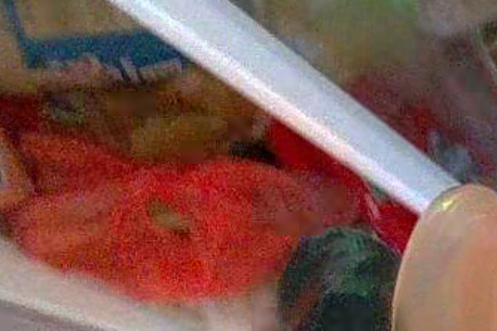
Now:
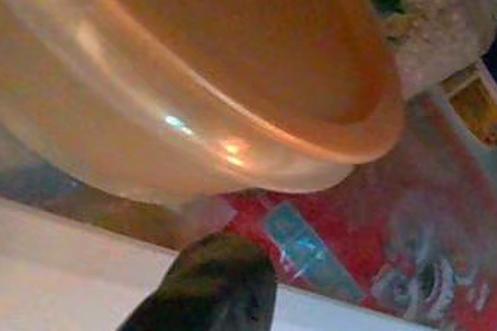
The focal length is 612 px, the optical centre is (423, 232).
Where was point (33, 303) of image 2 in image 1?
out of view
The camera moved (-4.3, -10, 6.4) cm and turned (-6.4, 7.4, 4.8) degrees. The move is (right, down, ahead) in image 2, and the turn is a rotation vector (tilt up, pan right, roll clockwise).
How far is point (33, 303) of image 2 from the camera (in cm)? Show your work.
Match in image 1: out of view, so can't triangulate
Estimated depth: about 10.0 cm
